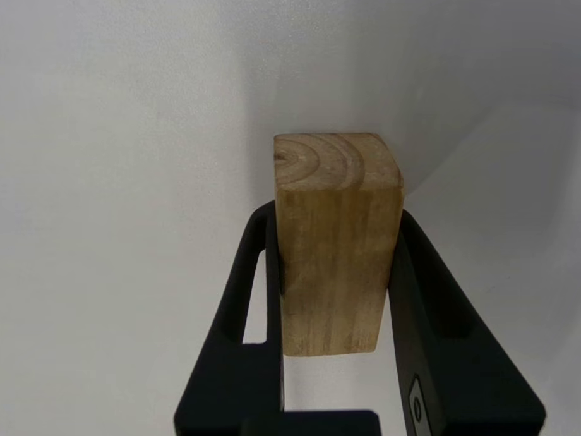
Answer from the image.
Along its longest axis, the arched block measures 6 centimetres.
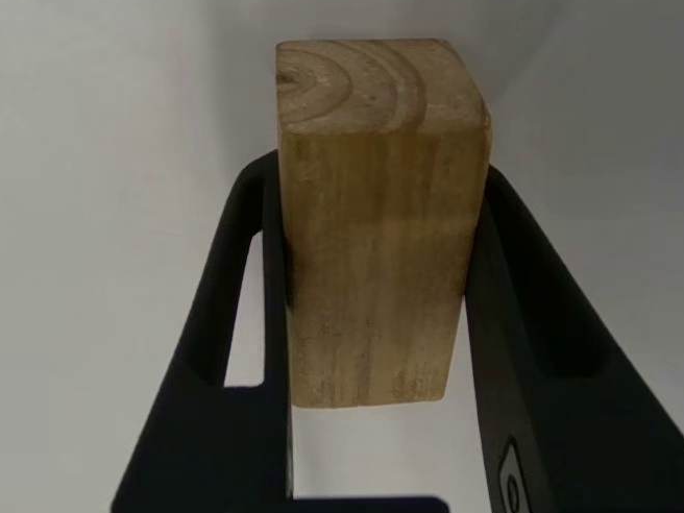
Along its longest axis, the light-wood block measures 6 centimetres.
